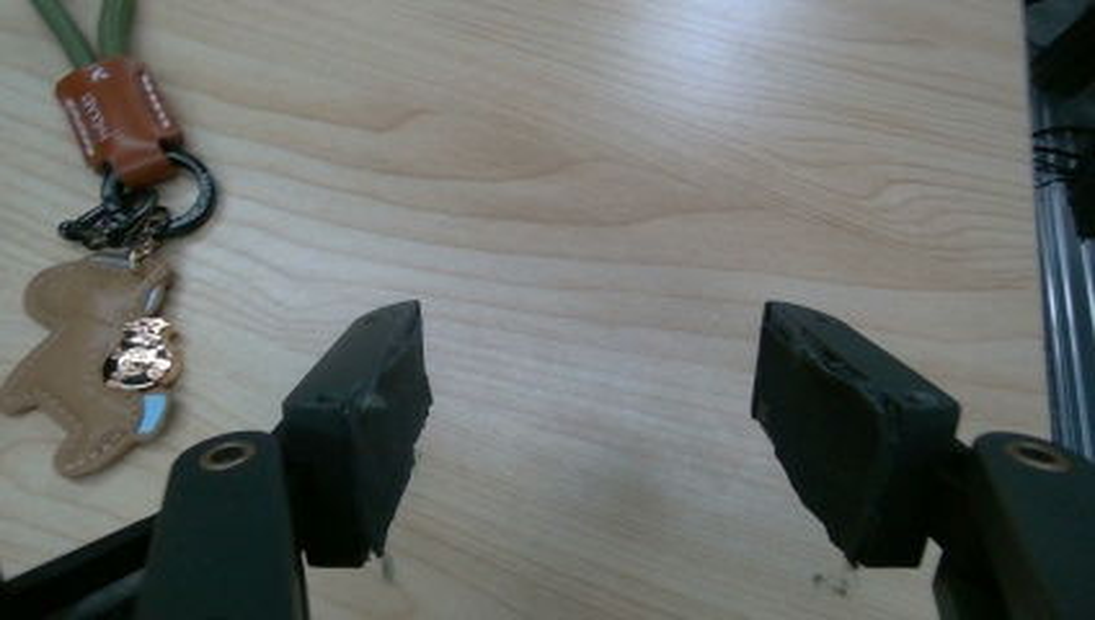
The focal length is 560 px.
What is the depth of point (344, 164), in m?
0.168
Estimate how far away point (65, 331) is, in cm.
13.8
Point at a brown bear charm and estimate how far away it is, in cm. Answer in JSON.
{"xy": [89, 378], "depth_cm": 13.4}
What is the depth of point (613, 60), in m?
0.192
